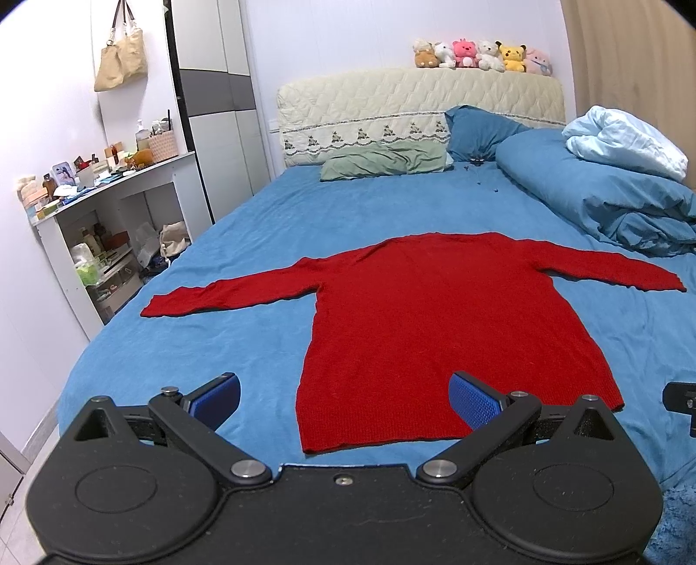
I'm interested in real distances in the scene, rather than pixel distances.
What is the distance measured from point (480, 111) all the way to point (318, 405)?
72.30 inches

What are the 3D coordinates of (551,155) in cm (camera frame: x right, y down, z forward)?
(70.2, -47.6, 82.1)

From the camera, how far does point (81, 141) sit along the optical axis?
1.034 meters

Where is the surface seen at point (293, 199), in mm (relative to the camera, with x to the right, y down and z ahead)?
(-177, -419, 1296)

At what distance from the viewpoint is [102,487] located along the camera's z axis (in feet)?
0.149

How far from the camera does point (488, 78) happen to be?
1440mm

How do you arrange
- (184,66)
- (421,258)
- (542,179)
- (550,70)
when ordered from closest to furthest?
(421,258) → (542,179) → (184,66) → (550,70)

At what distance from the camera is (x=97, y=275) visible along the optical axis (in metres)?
1.060

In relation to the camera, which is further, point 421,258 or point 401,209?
point 401,209

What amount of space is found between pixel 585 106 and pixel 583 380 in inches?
59.82

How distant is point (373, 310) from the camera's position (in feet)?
1.670

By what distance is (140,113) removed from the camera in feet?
3.639

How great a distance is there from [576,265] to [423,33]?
183.3 cm

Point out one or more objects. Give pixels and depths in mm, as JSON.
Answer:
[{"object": "green pillow", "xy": [386, 158], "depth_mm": 1467}, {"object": "blue bed sheet", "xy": [244, 339], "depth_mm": 505}, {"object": "cluttered white desk", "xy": [108, 208], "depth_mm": 1202}, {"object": "red long-sleeved knit sweater", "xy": [440, 321], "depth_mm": 464}]

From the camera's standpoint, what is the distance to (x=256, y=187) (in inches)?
76.69

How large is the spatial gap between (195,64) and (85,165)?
71.8cm

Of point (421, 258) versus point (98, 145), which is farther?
point (98, 145)

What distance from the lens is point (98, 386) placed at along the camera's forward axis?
16.96 inches
